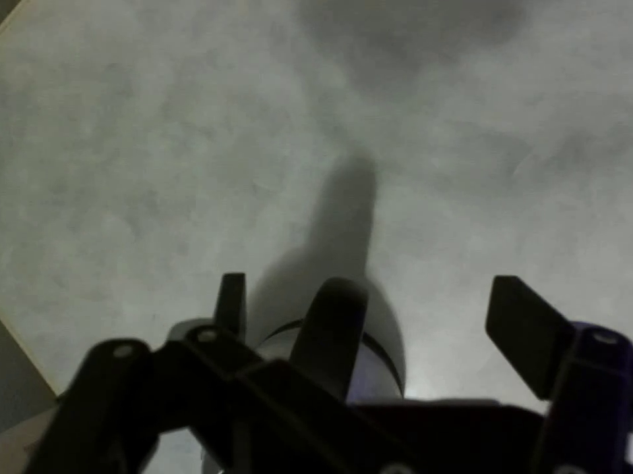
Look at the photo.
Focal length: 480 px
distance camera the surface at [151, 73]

~51.5 centimetres

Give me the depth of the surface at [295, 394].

~8.9 centimetres

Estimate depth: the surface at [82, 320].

~53.5 centimetres

